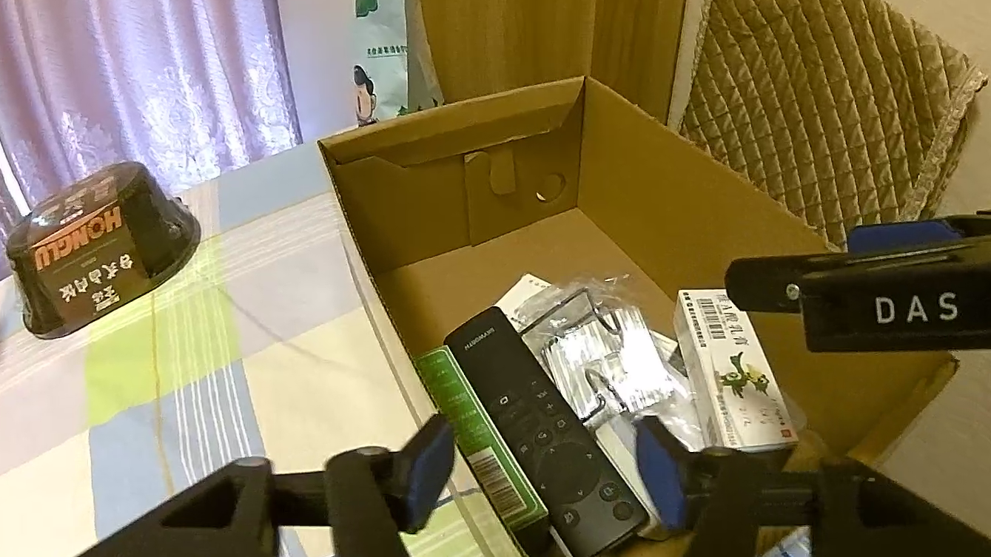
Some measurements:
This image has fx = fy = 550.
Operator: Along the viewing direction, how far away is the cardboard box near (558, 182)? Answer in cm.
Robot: 45.9
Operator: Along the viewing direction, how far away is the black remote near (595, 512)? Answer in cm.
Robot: 23.5
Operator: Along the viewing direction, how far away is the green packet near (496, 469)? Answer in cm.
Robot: 24.7
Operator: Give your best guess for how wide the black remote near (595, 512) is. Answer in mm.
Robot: 36
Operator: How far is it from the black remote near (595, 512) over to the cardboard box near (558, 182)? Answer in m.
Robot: 0.296
